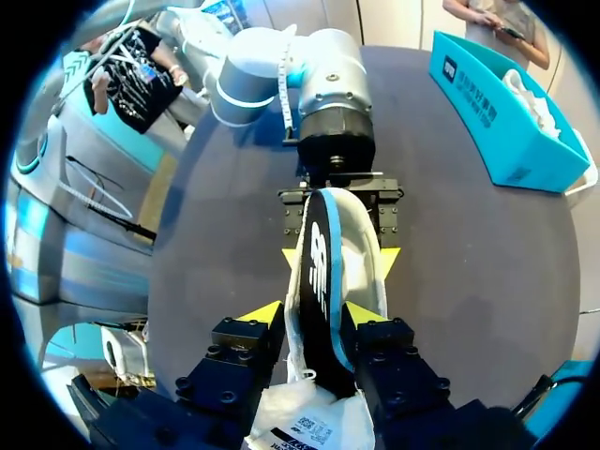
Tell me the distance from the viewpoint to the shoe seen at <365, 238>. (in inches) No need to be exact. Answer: Approximately 6 in
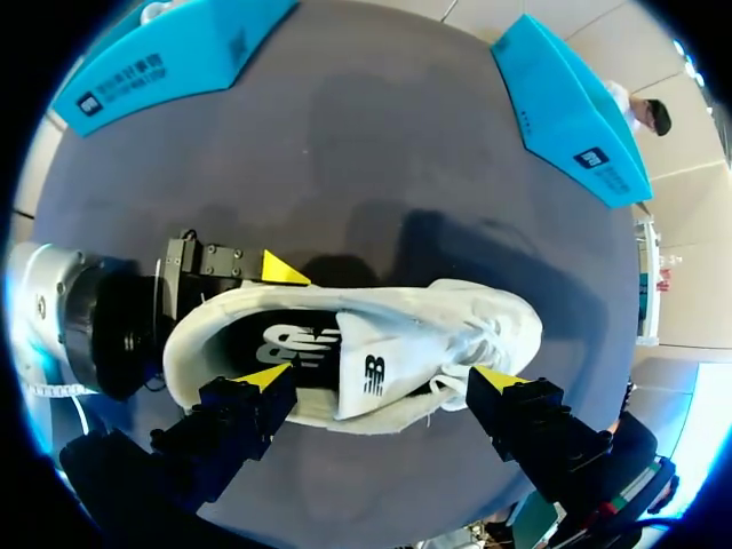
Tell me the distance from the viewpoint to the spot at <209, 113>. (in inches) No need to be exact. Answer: Approximately 7 in
